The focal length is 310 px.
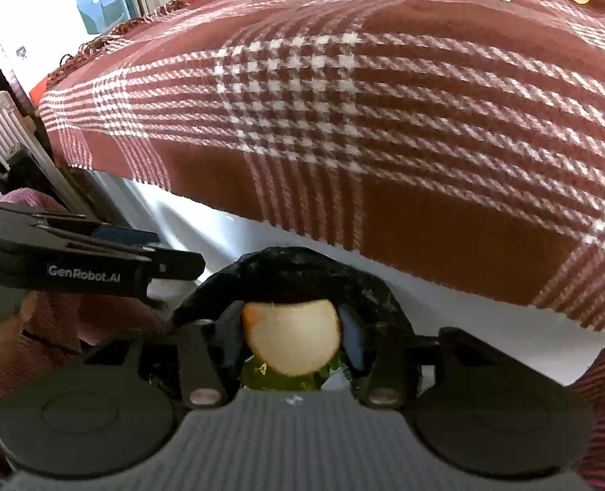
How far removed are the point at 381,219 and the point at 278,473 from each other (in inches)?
5.48

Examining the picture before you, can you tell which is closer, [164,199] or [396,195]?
[396,195]

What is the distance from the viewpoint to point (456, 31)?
0.085m

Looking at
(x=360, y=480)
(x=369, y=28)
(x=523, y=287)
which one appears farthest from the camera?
(x=523, y=287)

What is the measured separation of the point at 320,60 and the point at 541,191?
10.6 centimetres

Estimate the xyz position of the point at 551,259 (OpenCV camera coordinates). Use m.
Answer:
(0.115, 0.007, 0.107)

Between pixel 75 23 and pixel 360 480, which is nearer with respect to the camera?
pixel 360 480

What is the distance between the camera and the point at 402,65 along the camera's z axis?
0.097 meters

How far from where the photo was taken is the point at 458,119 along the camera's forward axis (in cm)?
9.7

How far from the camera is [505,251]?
0.123 m

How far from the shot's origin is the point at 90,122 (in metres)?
0.273

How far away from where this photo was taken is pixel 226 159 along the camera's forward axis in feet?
0.665

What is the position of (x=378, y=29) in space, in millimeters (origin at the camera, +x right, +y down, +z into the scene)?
(31, -87, 98)

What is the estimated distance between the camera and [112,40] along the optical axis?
0.388 metres

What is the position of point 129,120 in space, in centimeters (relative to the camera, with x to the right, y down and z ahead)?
(-15.9, -11.4, 23.2)

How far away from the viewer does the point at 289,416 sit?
52mm

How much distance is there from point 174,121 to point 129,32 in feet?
1.433

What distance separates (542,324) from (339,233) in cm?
22.2

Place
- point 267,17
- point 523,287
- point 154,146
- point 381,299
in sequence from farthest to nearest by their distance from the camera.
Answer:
point 381,299, point 154,146, point 267,17, point 523,287

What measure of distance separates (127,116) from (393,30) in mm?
241

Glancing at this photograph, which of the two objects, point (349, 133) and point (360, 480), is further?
point (349, 133)

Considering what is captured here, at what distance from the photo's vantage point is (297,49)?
0.117 m

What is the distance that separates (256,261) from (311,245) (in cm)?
7.0
